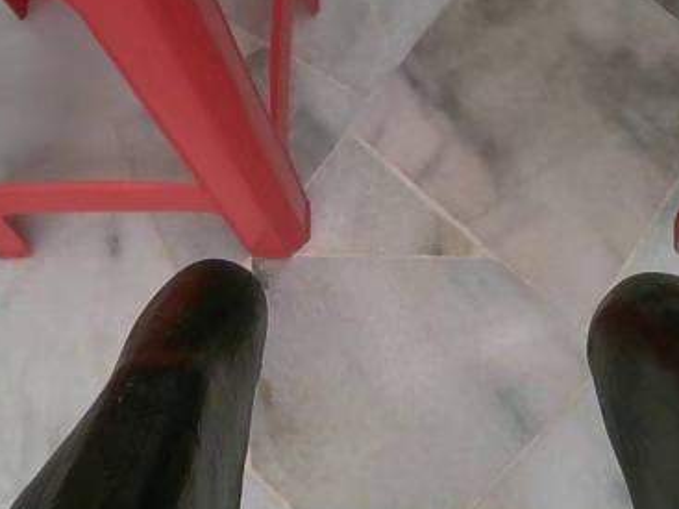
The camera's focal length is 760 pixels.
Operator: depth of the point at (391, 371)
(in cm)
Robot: Around 70.7 centimeters.
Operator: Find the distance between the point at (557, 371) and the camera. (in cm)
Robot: Around 68.9 centimeters.
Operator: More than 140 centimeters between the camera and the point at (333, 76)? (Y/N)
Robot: N.
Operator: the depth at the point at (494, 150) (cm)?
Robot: Around 77.2 centimeters.
